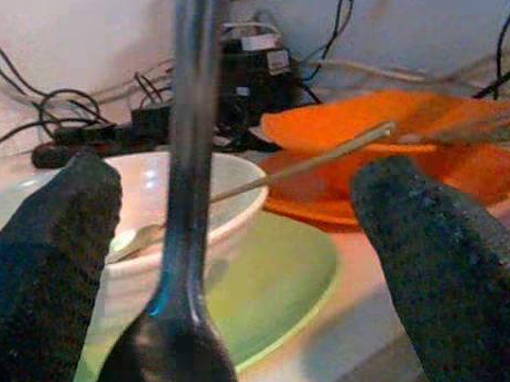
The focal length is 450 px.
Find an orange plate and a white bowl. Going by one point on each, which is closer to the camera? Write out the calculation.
Orange plate: at (282, 127), depth ≈ 40.7 cm
White bowl: at (128, 283), depth ≈ 16.5 cm
Compare the depths: 16.5 < 40.7
Answer: white bowl
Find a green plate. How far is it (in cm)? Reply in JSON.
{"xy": [274, 289], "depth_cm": 24.0}
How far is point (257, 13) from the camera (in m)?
0.77
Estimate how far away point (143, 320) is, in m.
0.07
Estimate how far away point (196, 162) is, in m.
0.07
